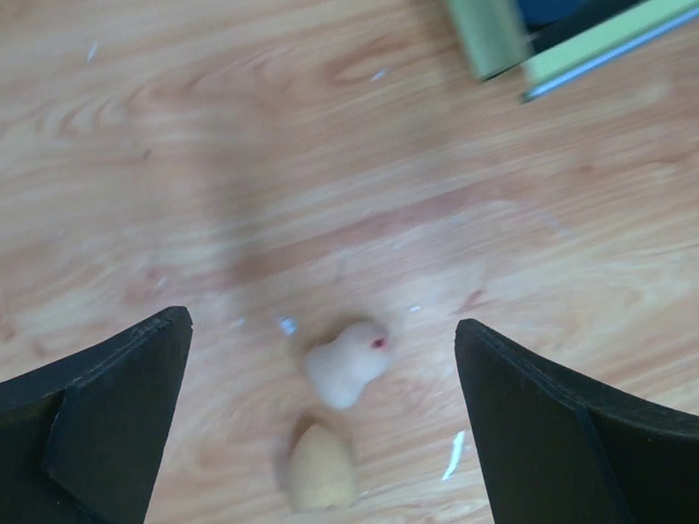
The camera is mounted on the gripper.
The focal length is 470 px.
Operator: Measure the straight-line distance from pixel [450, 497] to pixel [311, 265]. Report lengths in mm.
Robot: Looks like 175 millimetres.
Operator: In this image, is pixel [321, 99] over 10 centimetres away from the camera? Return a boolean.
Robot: True
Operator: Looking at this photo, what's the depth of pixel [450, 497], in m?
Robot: Maybe 0.305 metres.
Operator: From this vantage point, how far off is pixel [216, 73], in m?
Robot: It's 0.267 metres away.
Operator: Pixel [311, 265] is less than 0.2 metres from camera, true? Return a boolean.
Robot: False
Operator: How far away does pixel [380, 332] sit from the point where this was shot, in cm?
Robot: It's roughly 26.5 centimetres from the lens.
